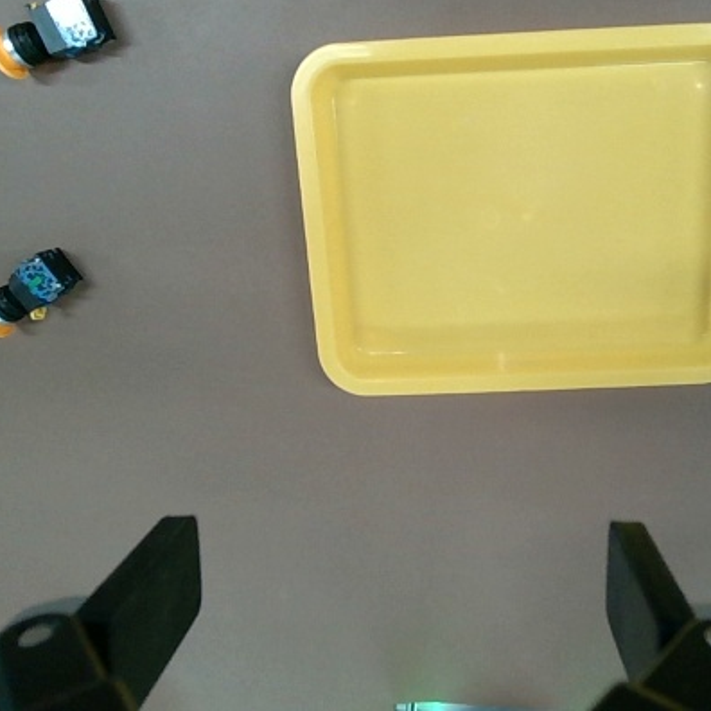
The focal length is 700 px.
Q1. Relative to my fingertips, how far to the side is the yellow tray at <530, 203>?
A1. right: 2.8 inches

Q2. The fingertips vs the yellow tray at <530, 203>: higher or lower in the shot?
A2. lower

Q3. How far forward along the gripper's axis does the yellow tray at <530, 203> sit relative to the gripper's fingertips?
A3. about 15.0 inches

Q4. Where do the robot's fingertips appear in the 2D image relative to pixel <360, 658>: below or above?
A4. above

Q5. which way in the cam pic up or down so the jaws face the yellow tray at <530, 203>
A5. up

